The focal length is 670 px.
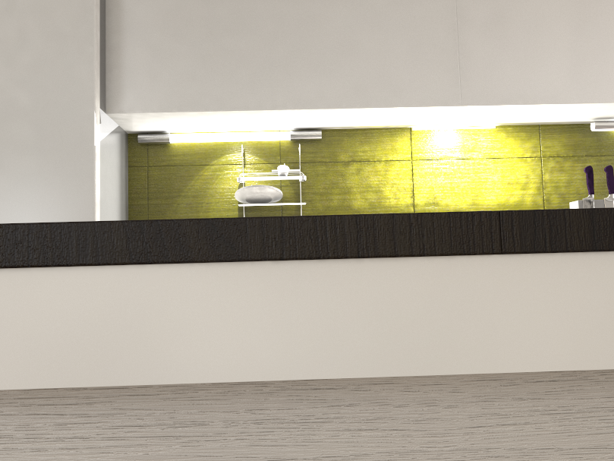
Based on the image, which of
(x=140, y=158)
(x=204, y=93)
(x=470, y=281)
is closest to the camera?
(x=470, y=281)

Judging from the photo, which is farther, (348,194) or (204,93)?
(348,194)

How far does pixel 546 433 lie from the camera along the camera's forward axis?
3.33ft

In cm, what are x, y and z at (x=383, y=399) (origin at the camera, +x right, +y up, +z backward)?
(11, -25, -101)

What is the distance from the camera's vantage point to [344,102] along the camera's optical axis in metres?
2.34

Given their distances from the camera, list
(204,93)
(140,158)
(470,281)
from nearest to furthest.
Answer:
(470,281) → (204,93) → (140,158)

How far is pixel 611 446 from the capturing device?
1.02 metres

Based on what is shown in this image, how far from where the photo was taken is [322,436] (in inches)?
39.5

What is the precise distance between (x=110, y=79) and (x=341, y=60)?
81cm

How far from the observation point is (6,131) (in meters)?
2.16

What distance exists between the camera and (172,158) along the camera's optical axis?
264cm

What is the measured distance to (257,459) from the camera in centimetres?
100

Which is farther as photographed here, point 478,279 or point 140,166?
point 140,166

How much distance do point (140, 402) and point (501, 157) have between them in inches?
80.5

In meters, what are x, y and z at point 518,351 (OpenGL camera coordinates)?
(0.25, -0.15, -0.82)

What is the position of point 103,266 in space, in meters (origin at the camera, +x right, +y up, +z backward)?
(-0.24, -0.04, -0.81)

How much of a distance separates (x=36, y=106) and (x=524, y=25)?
66.8 inches

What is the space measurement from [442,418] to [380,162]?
1.74 metres

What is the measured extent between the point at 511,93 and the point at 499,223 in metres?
1.68

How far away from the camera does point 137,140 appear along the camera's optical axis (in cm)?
264

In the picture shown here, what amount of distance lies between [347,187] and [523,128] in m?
0.75

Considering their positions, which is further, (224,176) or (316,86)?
(224,176)

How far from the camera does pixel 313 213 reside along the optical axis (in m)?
2.64
